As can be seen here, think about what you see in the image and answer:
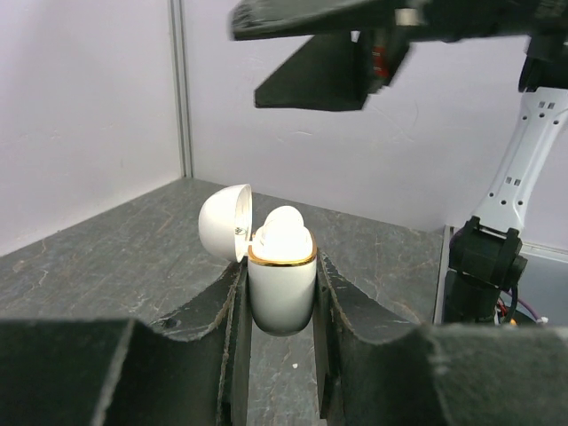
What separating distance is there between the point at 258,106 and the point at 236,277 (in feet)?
0.57

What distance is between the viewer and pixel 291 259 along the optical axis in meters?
0.10

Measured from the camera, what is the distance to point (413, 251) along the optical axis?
0.69 meters

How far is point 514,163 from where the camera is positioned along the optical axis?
437 mm

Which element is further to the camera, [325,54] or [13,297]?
[13,297]

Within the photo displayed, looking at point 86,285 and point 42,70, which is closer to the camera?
point 86,285

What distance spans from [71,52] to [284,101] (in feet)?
2.07

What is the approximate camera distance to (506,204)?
0.44m

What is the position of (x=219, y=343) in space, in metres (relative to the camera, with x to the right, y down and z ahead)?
(-0.013, 0.024, 0.066)

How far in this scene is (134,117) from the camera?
0.83 metres

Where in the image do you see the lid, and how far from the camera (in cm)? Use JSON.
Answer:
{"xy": [224, 222], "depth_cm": 10.8}

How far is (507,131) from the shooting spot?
678mm

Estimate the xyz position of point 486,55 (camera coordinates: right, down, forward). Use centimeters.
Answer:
(37.2, -29.9, 64.7)

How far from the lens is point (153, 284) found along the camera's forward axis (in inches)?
21.90

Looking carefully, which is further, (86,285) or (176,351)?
(86,285)

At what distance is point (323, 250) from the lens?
0.68m

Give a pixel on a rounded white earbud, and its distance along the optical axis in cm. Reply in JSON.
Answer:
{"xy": [287, 232], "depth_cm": 10.8}

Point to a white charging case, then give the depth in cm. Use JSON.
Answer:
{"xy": [282, 288], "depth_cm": 10.4}

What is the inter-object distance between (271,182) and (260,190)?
0.04 m

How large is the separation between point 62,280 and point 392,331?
2.046 feet
